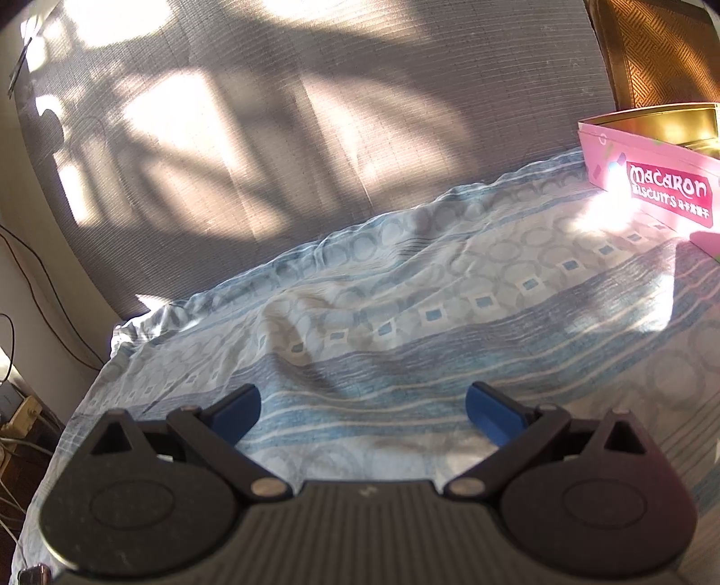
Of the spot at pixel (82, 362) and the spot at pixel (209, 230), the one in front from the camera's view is the spot at pixel (209, 230).
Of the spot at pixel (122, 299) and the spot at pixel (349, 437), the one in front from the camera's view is the spot at pixel (349, 437).
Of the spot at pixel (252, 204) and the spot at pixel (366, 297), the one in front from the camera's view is the spot at pixel (366, 297).
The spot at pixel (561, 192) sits 29 centimetres from the camera.
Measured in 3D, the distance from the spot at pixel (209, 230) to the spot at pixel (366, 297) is 24 centimetres.
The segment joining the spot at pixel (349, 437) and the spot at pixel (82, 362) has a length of 60 centimetres.
